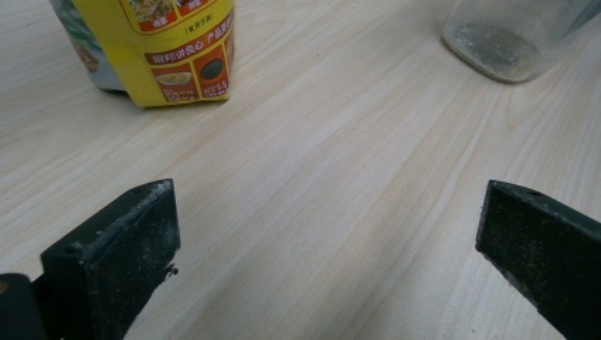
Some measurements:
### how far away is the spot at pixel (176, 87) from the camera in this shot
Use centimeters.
Estimated at 14.6 centimeters.

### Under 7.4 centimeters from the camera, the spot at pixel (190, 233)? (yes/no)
no

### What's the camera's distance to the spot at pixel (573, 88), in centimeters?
I'd estimate 21.3 centimeters.

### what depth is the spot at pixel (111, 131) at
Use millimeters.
Roughly 157 millimeters from the viewpoint.

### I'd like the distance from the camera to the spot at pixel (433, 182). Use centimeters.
That's 15.6 centimeters.

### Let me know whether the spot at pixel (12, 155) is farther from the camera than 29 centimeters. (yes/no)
no

